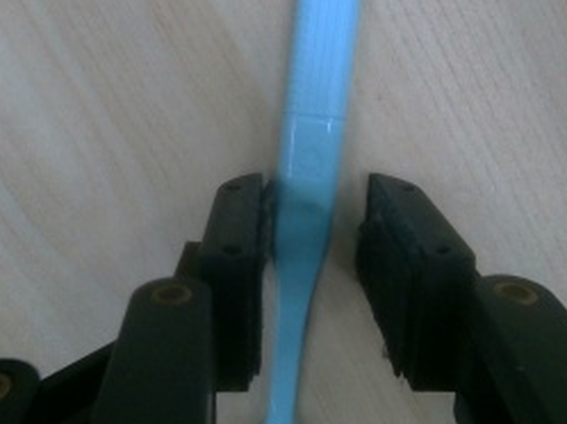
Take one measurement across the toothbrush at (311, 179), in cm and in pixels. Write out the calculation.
Real size ~ 1.1 cm
Edges: (279, 176), (335, 182)
Apparent size = sqrt((335 - 279)**2 + (182 - 176)**2) = 56 px
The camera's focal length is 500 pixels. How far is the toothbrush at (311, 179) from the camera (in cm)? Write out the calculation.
Distance from the camera = focal length * real size / apparent size = 500 * 1.1 / 56 = 9.8 cm
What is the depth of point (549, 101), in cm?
10.2
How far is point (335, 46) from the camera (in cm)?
9.7
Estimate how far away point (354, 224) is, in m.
0.102
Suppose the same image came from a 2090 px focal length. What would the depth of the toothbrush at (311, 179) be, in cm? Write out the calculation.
Distance from the camera = focal length * real size / apparent size = 2090 * 1.1 / 56 = 41.1 cm
